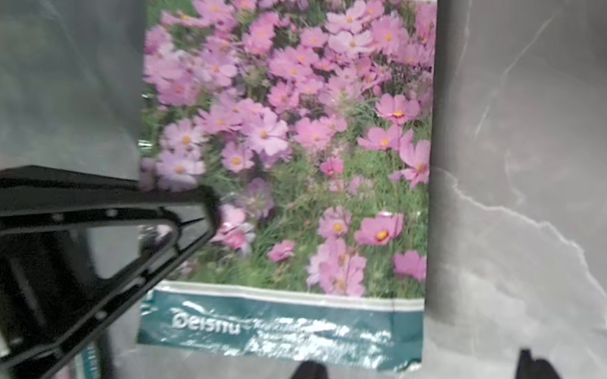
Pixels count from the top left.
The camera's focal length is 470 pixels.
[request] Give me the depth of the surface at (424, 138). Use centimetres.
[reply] 16.2 centimetres
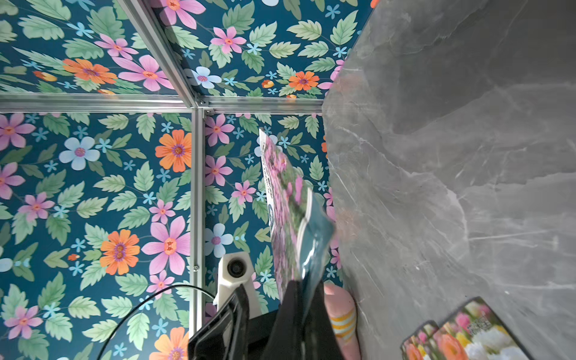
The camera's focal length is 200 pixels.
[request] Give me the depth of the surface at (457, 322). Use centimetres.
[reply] 22.6 centimetres
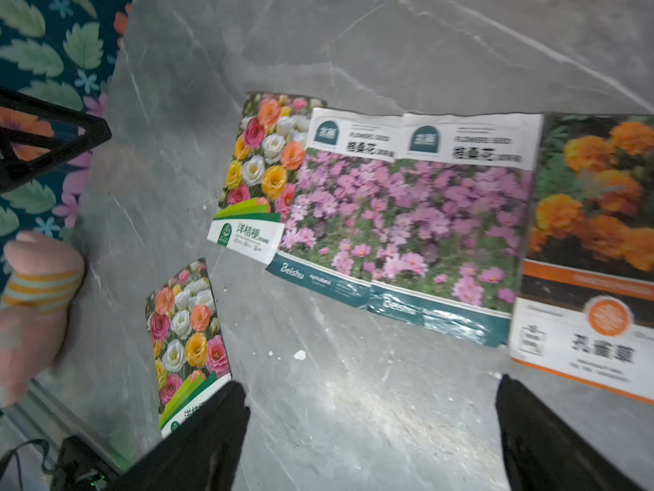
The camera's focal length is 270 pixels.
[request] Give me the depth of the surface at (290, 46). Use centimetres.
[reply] 33.3 centimetres
